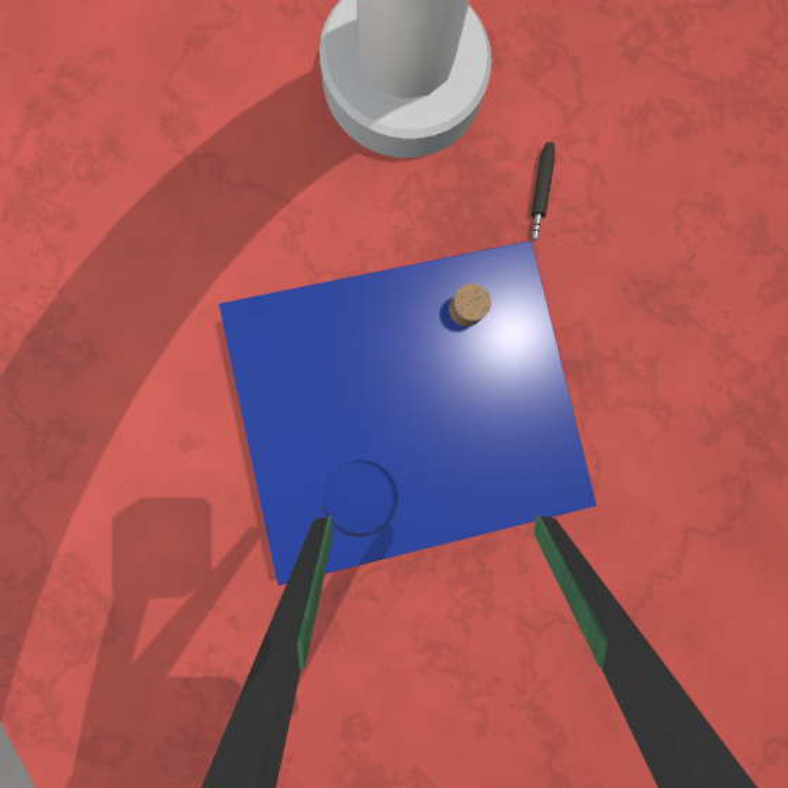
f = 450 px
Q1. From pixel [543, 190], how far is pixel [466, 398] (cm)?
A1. about 12.4 cm

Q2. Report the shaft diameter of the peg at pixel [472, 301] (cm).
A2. about 1.7 cm

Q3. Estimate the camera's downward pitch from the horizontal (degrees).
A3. about 85 degrees

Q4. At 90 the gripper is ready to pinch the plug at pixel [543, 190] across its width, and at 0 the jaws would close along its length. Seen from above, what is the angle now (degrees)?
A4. about 80 degrees

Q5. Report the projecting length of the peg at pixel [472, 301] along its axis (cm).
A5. about 1.4 cm

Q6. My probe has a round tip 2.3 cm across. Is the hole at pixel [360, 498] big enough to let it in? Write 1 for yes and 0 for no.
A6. 1

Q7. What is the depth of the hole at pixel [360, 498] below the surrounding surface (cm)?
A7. about 0.6 cm

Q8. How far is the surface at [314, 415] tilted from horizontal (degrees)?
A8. about 0 degrees

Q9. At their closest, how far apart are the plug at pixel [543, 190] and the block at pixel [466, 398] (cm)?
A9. about 1.2 cm

